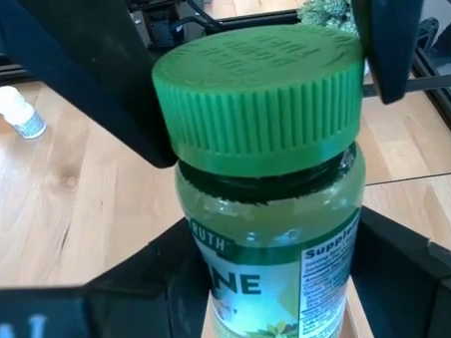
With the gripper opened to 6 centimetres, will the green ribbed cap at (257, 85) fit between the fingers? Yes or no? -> Yes.
